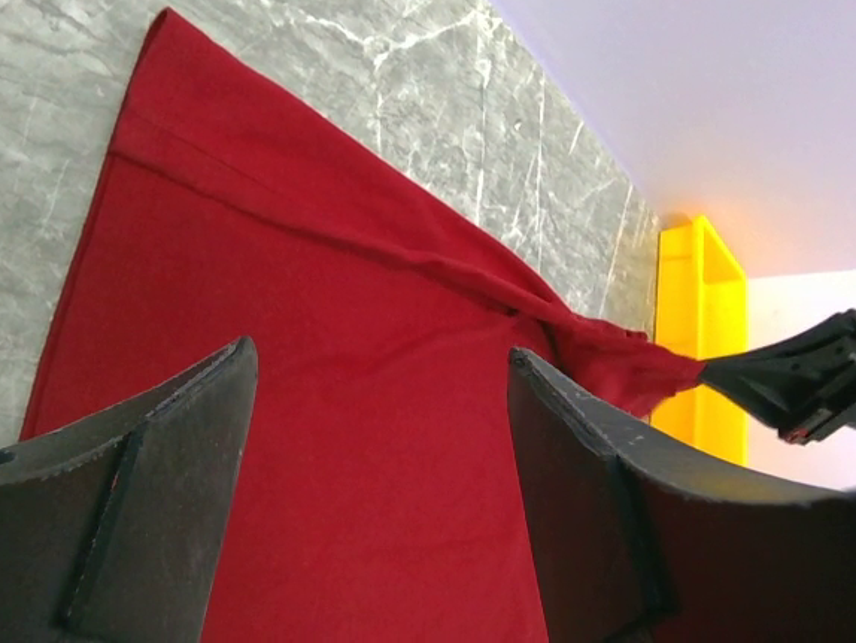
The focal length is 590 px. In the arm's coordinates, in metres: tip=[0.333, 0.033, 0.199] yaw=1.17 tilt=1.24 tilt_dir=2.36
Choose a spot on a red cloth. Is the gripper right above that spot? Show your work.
Red cloth: pixel (245, 218)
Spot straight below the gripper: (105, 374)
Offset right in the picture ≈ 0.066 m
Offset up in the picture ≈ 0.092 m
Picture right, in the arm's axes = (cos(yaw), sin(yaw)) = (cos(1.17), sin(1.17)) = (0.390, 0.921)
Picture up, in the arm's axes = (-sin(yaw), cos(yaw)) = (-0.921, 0.390)
Move = offset right × picture right + offset up × picture up = 0.066 × (0.390, 0.921) + 0.092 × (-0.921, 0.390) = (-0.059, 0.097) m
New position = tip + move = (0.333, 0.033) + (-0.059, 0.097) = (0.274, 0.130) m
Length of the move = √((-0.059)² + 0.097²) = 0.114 m
Lined up (within 0.02 m)? 0.114 ≥ 0.02, so no
